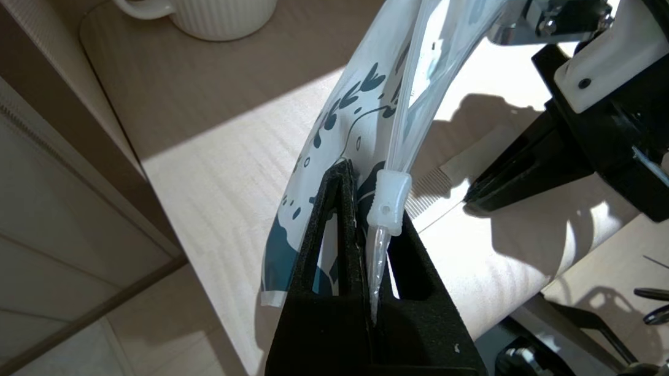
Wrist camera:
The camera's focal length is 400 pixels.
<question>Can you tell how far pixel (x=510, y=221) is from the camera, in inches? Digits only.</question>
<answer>10.7</answer>
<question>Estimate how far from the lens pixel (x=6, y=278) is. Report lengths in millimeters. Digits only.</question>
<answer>593</answer>
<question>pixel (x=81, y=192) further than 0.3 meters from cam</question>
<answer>Yes</answer>
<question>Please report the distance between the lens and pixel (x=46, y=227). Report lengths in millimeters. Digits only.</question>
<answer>558</answer>
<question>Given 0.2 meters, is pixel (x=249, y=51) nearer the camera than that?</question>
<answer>No</answer>
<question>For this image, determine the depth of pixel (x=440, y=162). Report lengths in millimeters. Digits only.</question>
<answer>282</answer>
